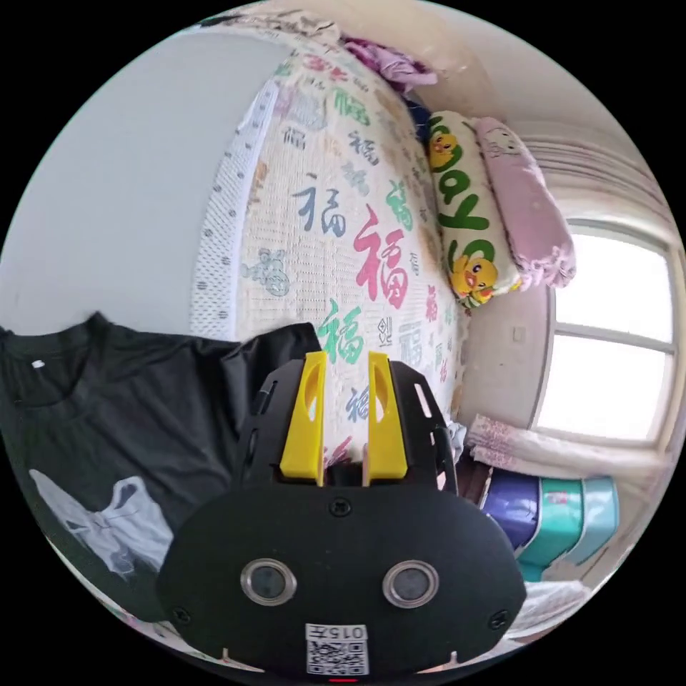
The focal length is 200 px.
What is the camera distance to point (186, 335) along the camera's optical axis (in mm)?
187

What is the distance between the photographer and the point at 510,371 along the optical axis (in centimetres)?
108.6

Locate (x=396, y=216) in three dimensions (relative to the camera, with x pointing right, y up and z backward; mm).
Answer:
(147, 380, -489)

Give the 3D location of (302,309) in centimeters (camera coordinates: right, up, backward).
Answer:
(-6.8, 6.5, -31.5)

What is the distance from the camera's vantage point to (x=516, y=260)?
571 millimetres

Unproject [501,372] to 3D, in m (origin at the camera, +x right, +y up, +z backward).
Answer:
(1.080, -0.161, -1.130)

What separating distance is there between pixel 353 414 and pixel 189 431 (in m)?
0.32

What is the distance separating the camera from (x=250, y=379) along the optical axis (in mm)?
247

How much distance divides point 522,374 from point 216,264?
1611 mm

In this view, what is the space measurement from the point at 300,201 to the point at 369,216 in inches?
7.48

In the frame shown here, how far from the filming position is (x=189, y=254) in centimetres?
17.8

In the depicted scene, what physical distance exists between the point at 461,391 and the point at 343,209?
141.9 centimetres

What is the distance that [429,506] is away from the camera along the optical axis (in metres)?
0.04

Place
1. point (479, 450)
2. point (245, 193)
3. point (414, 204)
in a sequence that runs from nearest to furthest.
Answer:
point (245, 193)
point (414, 204)
point (479, 450)

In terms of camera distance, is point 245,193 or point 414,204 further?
point 414,204

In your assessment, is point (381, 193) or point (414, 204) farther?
point (414, 204)

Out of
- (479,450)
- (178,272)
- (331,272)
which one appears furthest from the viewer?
(479,450)

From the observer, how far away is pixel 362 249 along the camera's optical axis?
39.9 cm

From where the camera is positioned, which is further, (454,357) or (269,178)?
(454,357)

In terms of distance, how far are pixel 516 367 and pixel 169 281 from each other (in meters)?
1.64

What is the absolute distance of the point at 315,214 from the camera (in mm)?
307

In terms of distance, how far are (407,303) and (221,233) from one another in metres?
0.49

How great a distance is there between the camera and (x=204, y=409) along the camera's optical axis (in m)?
0.21
